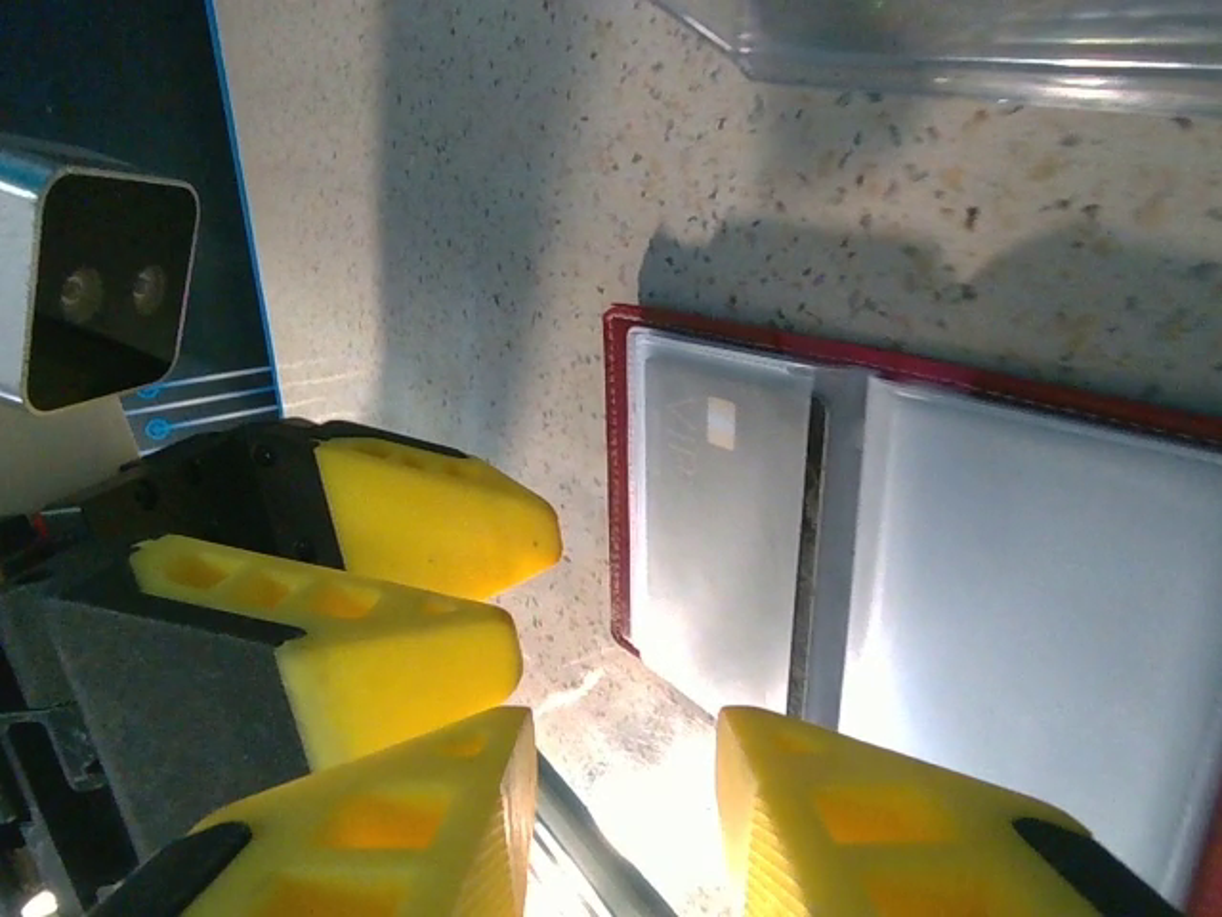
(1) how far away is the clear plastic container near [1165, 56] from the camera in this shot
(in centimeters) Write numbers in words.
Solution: nine centimetres
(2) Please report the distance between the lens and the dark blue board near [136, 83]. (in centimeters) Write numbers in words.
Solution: fifty-four centimetres
